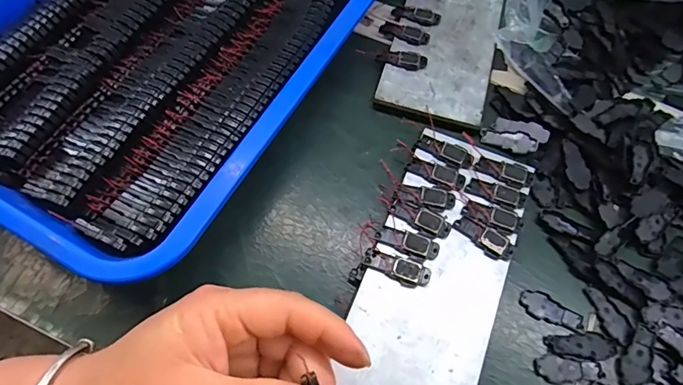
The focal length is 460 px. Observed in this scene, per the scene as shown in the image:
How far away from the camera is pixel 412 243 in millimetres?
281

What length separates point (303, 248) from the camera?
0.976 ft

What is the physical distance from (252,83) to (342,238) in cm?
12.1

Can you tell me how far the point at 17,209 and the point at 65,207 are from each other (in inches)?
0.93

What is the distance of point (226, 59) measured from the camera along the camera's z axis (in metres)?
0.337

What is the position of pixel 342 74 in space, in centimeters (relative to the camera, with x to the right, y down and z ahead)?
(0.1, -9.1, 35.7)

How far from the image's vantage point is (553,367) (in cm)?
27.1

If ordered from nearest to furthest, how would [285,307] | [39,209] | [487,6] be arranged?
[285,307] → [39,209] → [487,6]

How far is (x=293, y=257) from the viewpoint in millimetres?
294

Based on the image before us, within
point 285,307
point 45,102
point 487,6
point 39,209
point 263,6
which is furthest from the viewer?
point 487,6

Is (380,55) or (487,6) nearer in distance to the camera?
(380,55)

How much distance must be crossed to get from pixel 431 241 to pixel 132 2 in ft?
0.913

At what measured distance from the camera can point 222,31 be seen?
33.1 cm

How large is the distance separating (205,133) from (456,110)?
0.180 metres

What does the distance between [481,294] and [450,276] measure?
0.020 meters

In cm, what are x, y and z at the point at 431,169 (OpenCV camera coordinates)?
(6.0, -1.5, 30.5)

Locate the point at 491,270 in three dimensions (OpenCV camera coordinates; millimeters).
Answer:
(91, 47, 280)

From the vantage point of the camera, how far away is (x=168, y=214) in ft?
0.878

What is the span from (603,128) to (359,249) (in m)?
0.201

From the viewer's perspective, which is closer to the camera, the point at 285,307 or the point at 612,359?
the point at 285,307

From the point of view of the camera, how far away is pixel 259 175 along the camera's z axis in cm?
31.8

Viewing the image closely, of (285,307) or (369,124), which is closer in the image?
(285,307)

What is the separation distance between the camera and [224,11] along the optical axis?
1.104ft
